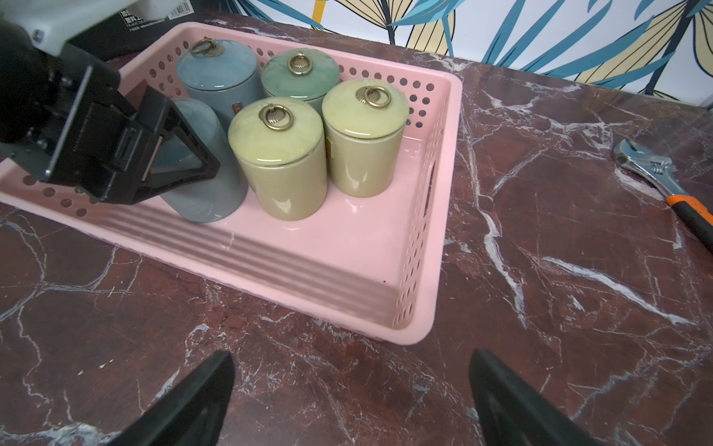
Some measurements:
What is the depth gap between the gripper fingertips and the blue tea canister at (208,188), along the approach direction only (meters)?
about 0.158 m

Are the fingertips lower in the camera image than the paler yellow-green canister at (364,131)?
yes

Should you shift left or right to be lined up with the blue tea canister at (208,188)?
left

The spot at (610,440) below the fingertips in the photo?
yes

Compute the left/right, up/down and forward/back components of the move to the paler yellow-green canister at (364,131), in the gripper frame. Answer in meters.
0.010 m right, 0.055 m up, 0.161 m forward

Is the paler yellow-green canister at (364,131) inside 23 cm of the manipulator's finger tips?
yes

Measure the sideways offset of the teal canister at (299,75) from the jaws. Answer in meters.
0.051 m left

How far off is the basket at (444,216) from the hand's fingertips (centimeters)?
about 12.1 cm

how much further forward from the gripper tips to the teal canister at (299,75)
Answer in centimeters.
about 21.2 cm

